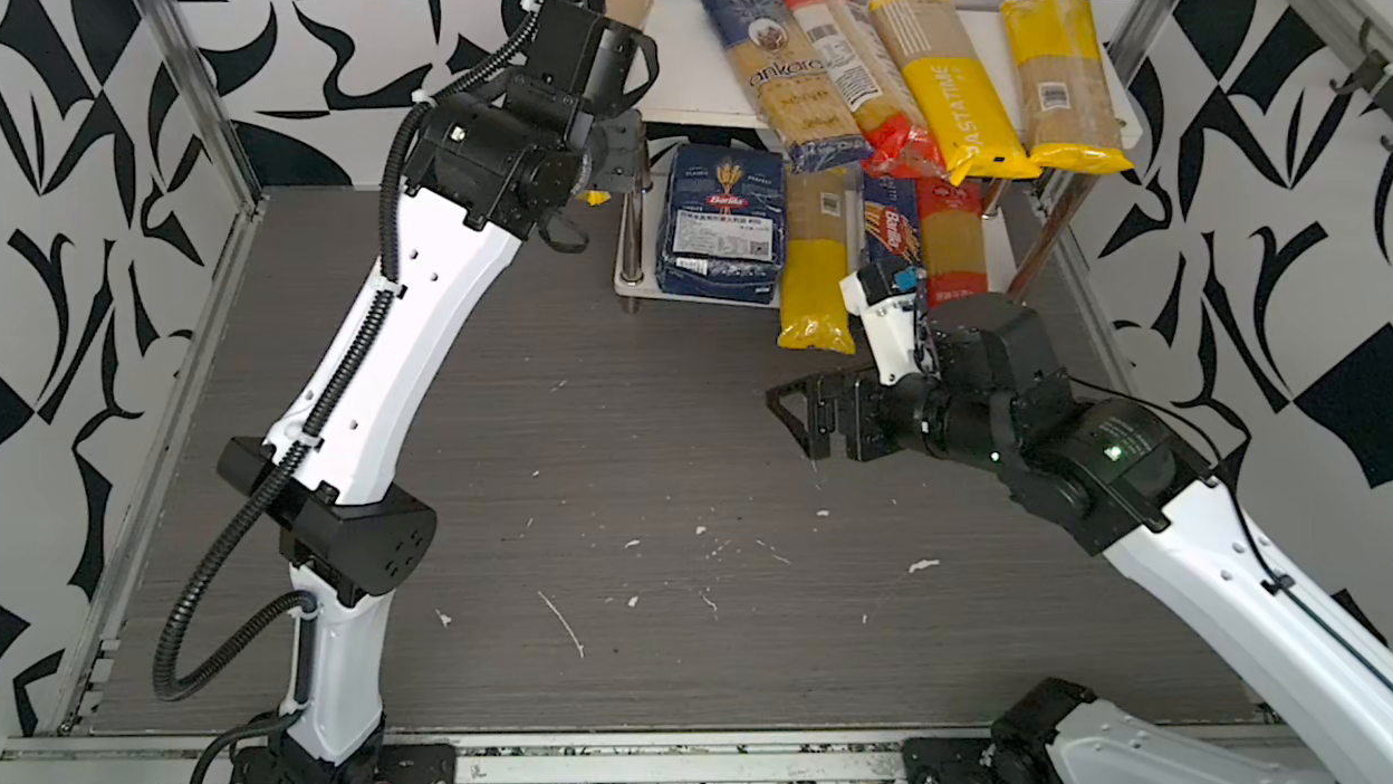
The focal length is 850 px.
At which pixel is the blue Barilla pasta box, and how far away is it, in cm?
(722, 232), 101.7 cm
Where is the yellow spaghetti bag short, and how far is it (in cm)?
(1068, 117), 77.1 cm
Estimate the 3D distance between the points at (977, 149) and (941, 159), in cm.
3.1
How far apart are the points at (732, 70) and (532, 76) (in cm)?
39.4
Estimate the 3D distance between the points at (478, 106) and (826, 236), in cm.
67.7
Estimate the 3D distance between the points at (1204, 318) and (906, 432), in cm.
57.9
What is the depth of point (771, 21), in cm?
86.5
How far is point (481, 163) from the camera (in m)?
0.48
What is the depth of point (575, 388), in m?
1.02
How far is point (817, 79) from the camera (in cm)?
80.6
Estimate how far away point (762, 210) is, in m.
1.03
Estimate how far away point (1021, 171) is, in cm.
75.4
